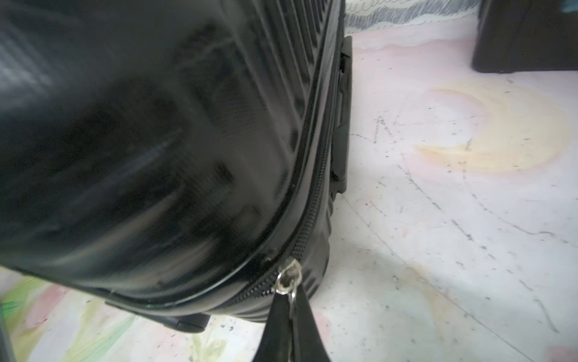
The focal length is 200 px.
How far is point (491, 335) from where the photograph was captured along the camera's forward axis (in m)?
0.137

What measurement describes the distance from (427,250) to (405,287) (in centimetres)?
3.7

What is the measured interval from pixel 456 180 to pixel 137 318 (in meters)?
0.364

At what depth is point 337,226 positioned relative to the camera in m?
0.213

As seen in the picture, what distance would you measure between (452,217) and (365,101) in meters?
0.195

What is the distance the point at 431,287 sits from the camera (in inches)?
6.35

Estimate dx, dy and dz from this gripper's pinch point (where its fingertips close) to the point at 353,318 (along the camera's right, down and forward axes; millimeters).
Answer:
(54, 56, 69)

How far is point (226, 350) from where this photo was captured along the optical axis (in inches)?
7.01

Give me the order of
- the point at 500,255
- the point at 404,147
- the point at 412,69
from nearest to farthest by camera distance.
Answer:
the point at 500,255 < the point at 404,147 < the point at 412,69

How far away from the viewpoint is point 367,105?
0.306 meters

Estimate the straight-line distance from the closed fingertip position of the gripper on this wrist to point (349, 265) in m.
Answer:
0.112

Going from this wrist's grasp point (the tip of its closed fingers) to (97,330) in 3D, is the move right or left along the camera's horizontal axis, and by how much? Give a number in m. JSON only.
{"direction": "left", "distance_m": 0.214}

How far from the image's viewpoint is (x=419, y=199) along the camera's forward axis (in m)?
0.203

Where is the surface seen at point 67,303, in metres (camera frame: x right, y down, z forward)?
(-0.286, 0.152, 0.264)

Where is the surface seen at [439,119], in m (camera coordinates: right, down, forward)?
(0.191, -0.068, 0.251)

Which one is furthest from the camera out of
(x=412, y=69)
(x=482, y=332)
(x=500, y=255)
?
(x=412, y=69)

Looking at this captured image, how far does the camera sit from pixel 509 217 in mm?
172

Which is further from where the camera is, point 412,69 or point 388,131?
point 412,69

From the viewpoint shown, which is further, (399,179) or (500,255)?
(399,179)

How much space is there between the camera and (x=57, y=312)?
0.260 m

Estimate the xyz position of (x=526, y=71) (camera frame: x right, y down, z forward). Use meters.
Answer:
(0.300, -0.125, 0.253)

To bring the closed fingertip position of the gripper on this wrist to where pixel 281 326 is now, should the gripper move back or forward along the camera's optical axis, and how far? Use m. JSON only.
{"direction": "back", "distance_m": 0.025}

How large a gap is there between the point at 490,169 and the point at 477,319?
0.133 m

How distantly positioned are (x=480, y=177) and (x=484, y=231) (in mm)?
54

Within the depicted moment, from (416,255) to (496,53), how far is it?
261 millimetres

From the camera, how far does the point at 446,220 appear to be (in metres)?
0.185
